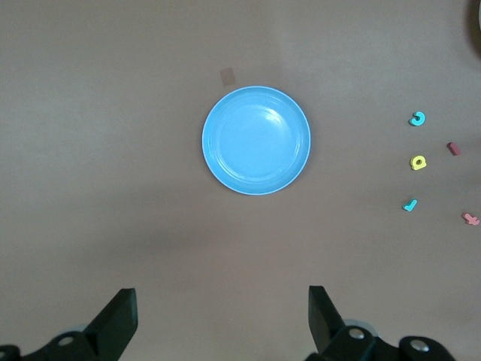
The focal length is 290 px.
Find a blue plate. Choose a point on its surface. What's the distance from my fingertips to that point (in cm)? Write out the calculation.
Where the fingertips would meet: pixel (224, 293), depth ≈ 16.4 cm
Blue plate: pixel (255, 140), depth ≈ 54.6 cm
Forward = object depth - fingertip depth = 54.6 - 16.4 = 38.2 cm
Right of the fingertips ≈ 3.5 cm
Down from the fingertips ≈ -14.4 cm
Straight-line distance = sqrt(forward^2 + right^2 + down^2) = sqrt(38.2^2 + 3.5^2 + (-14.4)^2) = 41.0 cm
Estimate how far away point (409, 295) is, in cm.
61.0
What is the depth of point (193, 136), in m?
0.552
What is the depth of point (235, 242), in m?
0.592
